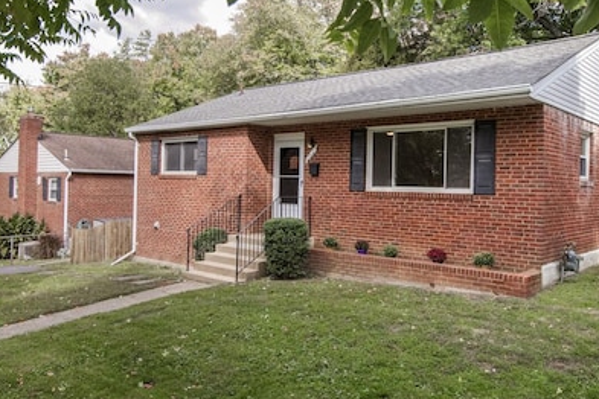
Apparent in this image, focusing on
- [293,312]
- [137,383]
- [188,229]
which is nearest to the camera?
[137,383]

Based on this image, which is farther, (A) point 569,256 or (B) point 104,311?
(A) point 569,256

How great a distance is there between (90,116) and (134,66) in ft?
24.3

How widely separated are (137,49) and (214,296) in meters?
37.7

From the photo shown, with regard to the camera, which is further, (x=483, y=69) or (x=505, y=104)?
(x=483, y=69)

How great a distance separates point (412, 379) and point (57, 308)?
20.1 feet

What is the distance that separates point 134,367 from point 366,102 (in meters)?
6.70

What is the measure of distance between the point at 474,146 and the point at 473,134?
24 cm

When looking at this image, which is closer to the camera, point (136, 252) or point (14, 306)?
point (14, 306)

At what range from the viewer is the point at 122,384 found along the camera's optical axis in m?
4.93

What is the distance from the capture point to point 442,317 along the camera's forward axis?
680 cm

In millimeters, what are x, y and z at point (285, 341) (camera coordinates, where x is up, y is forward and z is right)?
(-1660, 5934, -161)

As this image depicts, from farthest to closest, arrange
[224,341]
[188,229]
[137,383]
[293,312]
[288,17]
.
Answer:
1. [288,17]
2. [188,229]
3. [293,312]
4. [224,341]
5. [137,383]

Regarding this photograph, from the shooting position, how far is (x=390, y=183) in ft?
34.2

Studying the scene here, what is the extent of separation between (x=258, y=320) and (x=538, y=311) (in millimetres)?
3946

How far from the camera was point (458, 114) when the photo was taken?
9.46m

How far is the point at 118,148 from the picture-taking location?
24.8 meters

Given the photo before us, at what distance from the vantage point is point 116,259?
1557cm

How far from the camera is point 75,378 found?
16.8 feet

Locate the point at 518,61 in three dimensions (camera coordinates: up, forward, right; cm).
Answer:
(283, 1031, 450)

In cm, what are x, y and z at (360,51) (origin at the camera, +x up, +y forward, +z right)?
(55, 184, 22)

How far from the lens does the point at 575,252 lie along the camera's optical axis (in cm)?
1013

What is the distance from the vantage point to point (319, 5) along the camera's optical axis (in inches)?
1234
